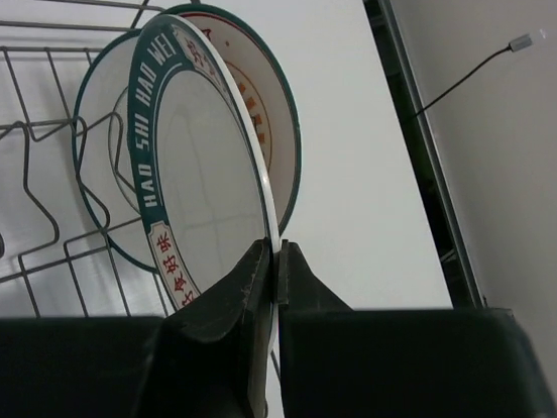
Does point [284, 103] lie beyond 33 cm of the camera?
Answer: no
What's the z-distance of point [305, 181] from the camera? (in cm)
Answer: around 51.2 cm
Compared with the green-rimmed plate seen at [204, 188], is point [491, 290] closer to the camera?
Answer: no
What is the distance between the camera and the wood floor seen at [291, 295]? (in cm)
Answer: I'd need a view that shows the wood floor, and this one doesn't.
More than 50 cm between the camera and the orange-marked plate seen at [269, 118]?
Answer: no
